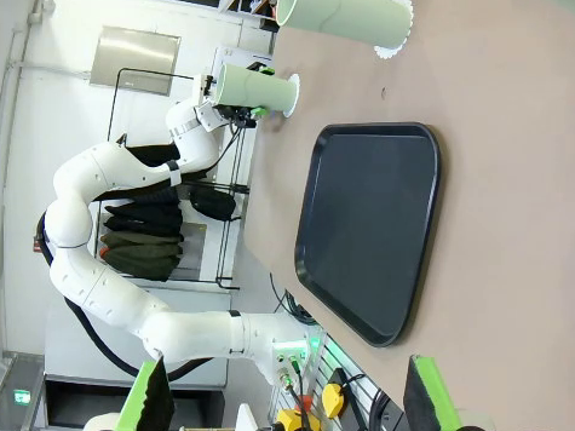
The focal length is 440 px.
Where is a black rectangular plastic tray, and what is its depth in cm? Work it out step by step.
Pixel: (373, 179)
Edges: (346, 323), (384, 124)
Apparent span = √((384 - 346)² + (323 - 124)²) = 203 px
Actual span ≈ 26.4 cm
Distance from the camera = focal length × actual span / apparent span = 440 × 26.4 / 203 = 57.2 cm
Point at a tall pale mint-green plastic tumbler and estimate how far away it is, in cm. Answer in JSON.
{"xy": [321, 1], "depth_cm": 45.2}
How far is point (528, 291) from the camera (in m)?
0.317
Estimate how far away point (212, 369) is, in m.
4.590
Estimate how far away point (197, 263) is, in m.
4.491
